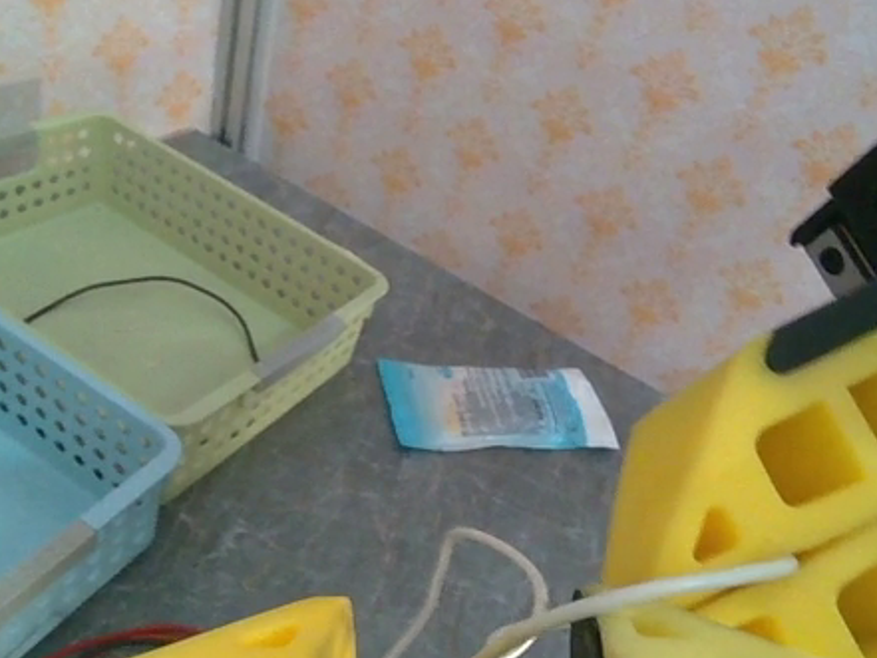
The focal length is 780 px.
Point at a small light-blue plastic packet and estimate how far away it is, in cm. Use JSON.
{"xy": [448, 408], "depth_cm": 57.8}
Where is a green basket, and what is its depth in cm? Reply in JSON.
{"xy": [98, 203], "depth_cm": 65.2}
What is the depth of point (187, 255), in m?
0.63
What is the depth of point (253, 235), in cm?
59.3
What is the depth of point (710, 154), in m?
0.64
